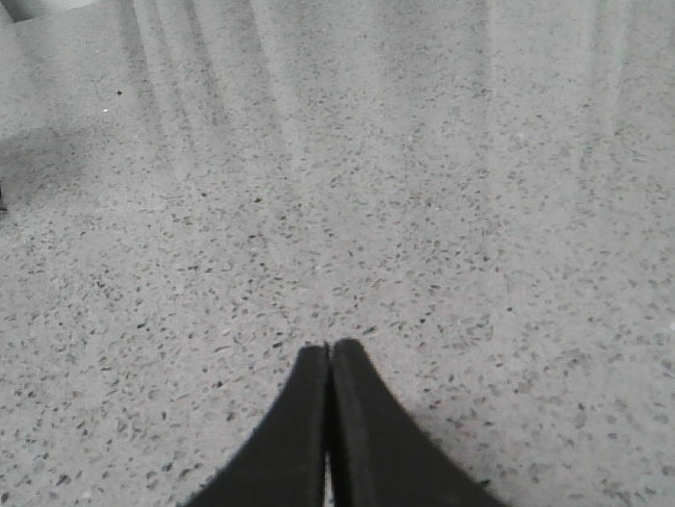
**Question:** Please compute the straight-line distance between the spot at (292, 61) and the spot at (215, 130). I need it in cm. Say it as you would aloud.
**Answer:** Nine centimetres.

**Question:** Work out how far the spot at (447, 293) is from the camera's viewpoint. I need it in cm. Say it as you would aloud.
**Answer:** Nineteen centimetres.

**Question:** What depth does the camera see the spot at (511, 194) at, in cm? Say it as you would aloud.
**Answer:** Twenty-two centimetres.

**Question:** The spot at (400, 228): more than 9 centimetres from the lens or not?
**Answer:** Yes.

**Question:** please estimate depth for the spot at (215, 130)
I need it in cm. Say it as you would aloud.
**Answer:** Thirty centimetres.

